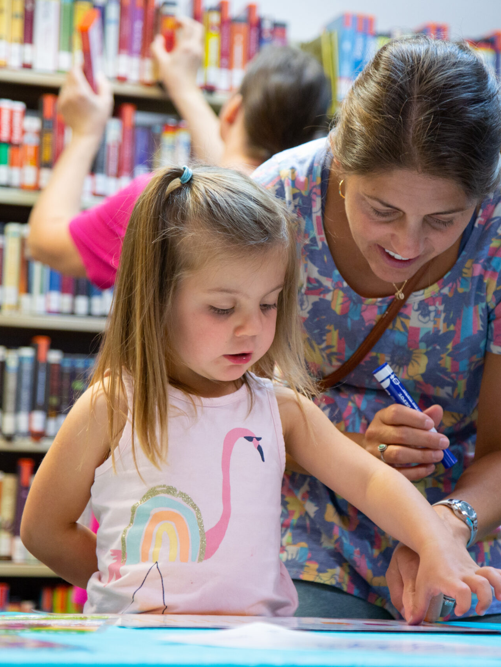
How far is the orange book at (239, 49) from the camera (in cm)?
311.3
